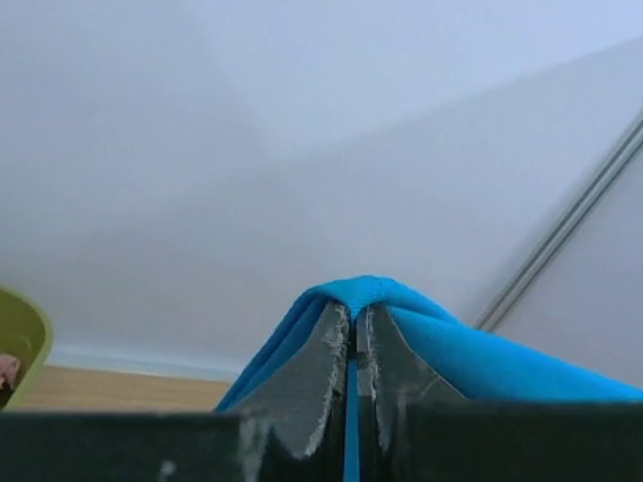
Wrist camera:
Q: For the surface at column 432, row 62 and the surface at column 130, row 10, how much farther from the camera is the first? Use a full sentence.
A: The depth of the surface at column 432, row 62 minus the depth of the surface at column 130, row 10 comes out to 5.9 in.
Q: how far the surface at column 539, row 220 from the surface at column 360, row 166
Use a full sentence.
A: distance from the surface at column 539, row 220 to the surface at column 360, row 166 is roughly 15.6 in
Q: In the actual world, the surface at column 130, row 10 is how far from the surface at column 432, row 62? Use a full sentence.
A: The distance of the surface at column 130, row 10 from the surface at column 432, row 62 is about 15.2 in.
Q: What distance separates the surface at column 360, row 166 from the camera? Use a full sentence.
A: The surface at column 360, row 166 lies at roughly 35.5 in from the camera.
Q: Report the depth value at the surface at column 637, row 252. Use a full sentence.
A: In this image, the depth of the surface at column 637, row 252 is roughly 39.4 in.
